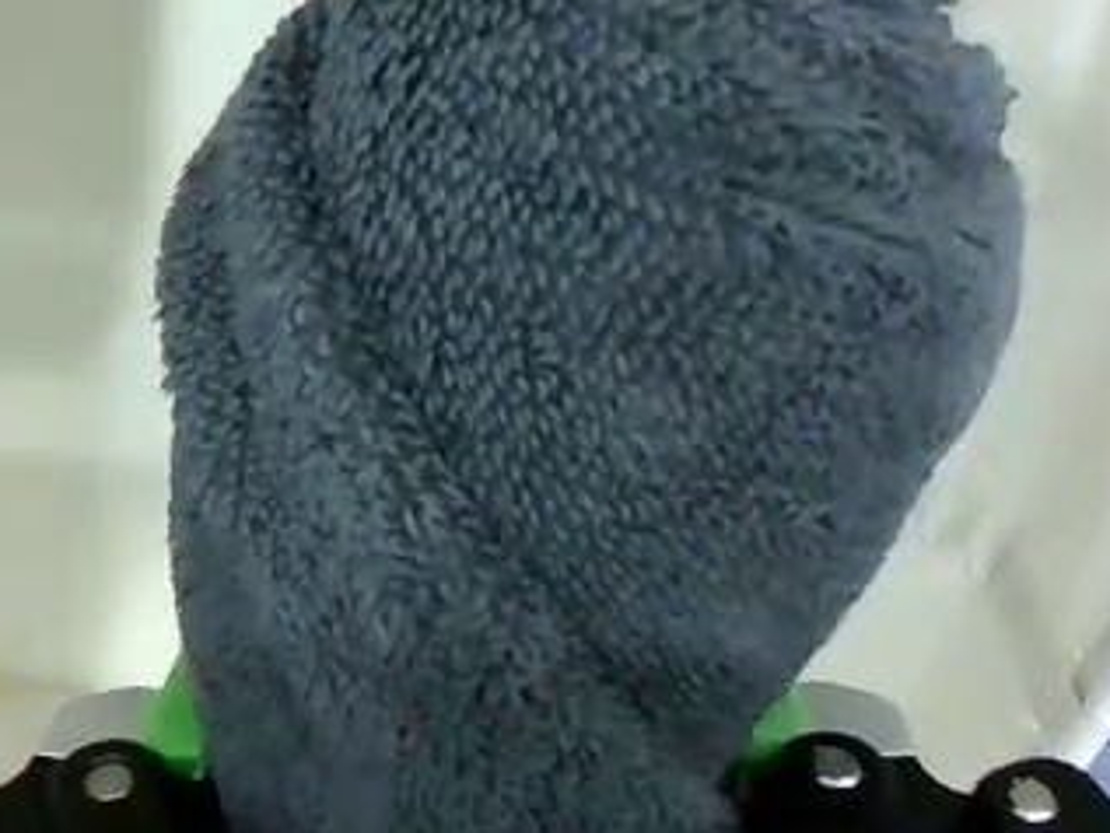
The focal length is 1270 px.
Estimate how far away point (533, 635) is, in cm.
9.4
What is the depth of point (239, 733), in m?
0.103
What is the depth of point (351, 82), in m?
0.091
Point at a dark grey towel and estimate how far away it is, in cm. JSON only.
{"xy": [590, 260], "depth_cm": 8.8}
